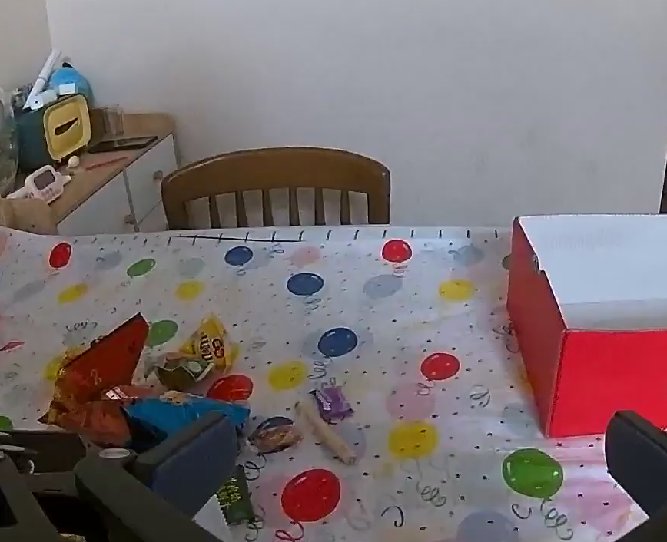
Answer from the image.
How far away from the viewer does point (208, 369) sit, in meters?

0.51 m

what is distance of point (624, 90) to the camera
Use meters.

1.24 m

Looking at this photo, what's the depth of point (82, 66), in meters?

1.37 m

